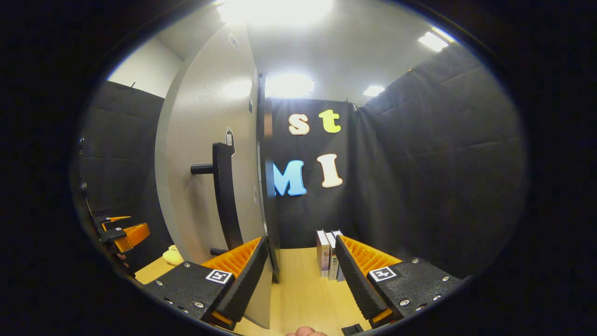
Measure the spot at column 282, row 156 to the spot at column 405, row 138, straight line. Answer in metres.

0.866 metres

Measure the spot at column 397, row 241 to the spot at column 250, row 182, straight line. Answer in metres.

0.907 metres

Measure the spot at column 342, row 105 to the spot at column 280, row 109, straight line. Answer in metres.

0.622 metres

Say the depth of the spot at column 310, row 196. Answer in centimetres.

103.5 centimetres

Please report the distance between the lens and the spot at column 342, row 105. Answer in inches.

51.5 inches

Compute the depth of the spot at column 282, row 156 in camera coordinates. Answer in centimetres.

111.1 centimetres

